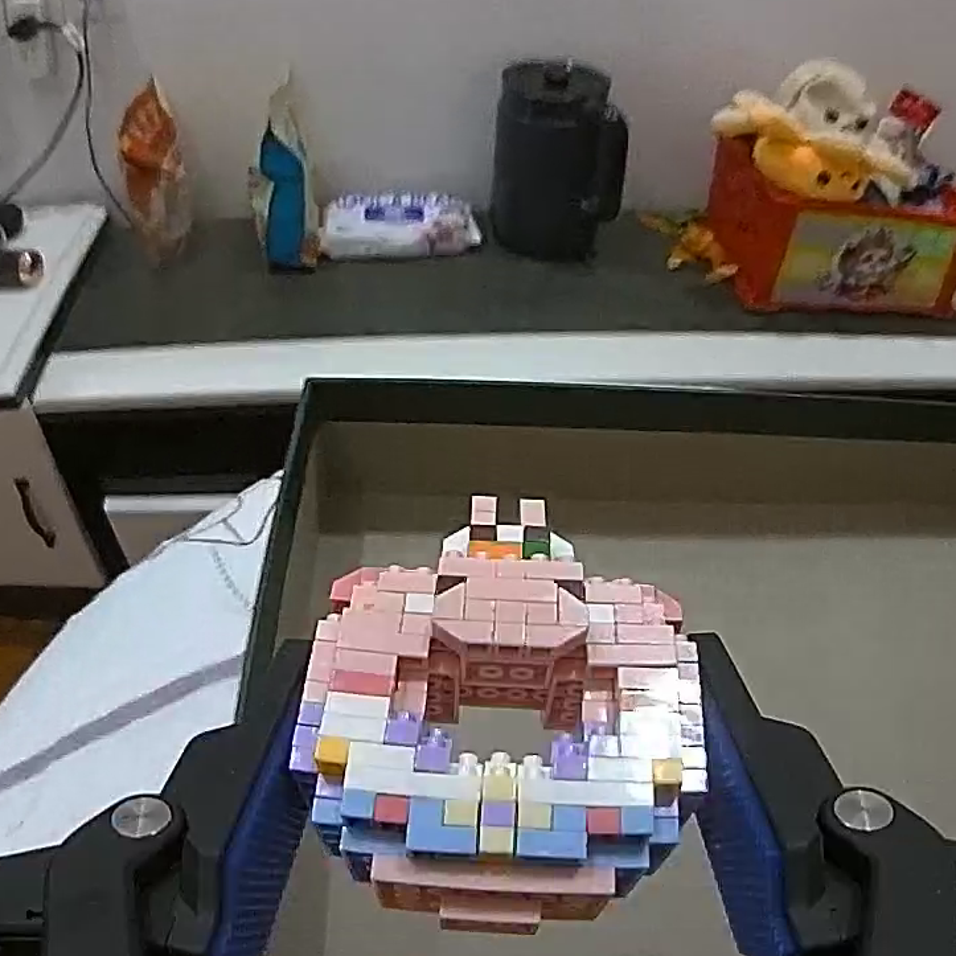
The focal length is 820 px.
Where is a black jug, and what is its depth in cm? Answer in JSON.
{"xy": [559, 130], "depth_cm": 87.5}
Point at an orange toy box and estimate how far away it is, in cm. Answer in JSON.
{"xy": [801, 255], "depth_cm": 91.8}
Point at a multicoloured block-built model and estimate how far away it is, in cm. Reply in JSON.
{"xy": [493, 846], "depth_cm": 7.9}
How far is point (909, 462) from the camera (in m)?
0.294
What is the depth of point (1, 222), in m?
0.917
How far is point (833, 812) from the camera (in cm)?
7.1
